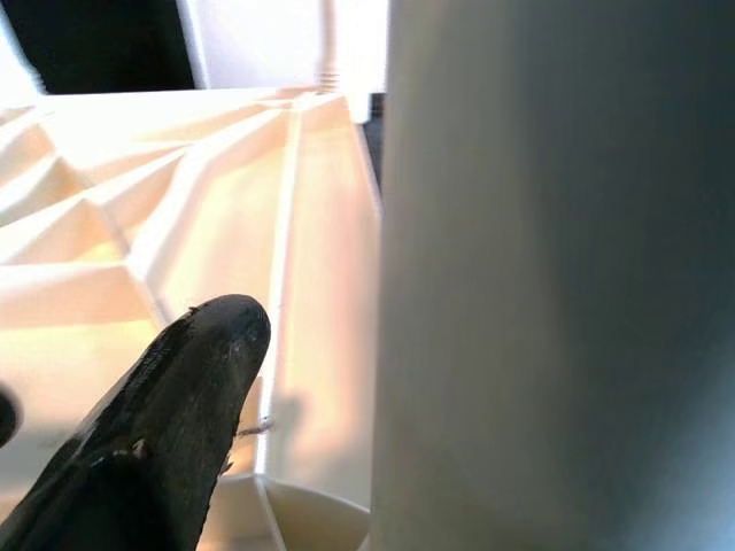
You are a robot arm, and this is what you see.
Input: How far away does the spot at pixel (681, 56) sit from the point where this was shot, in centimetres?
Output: It's about 7.4 cm away.
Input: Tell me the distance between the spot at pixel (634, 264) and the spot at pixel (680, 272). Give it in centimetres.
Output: Roughly 0.7 cm.
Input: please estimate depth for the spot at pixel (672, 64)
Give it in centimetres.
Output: That's 7.4 cm.
